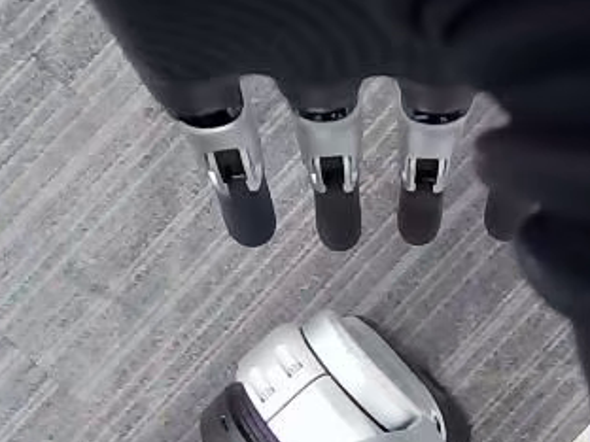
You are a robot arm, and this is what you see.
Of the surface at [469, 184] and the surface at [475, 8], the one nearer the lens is the surface at [475, 8].
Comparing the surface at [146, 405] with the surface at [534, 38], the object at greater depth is the surface at [146, 405].
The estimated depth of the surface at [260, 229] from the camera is 26.8 cm.
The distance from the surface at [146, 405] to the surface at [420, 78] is 54.2 cm.
